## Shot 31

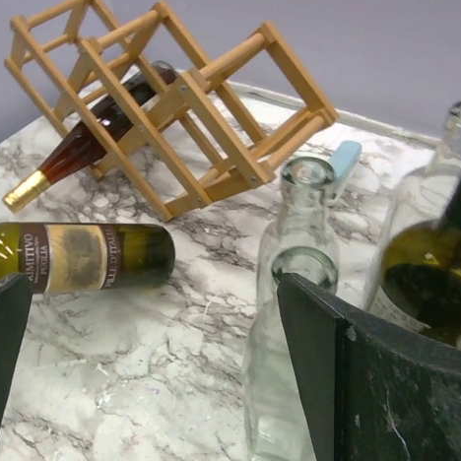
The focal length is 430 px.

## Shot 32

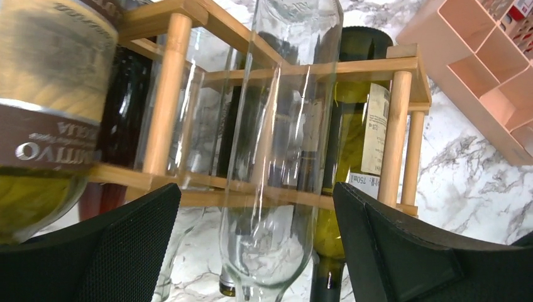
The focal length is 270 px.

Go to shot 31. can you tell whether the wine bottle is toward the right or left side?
left
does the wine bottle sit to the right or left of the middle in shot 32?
left
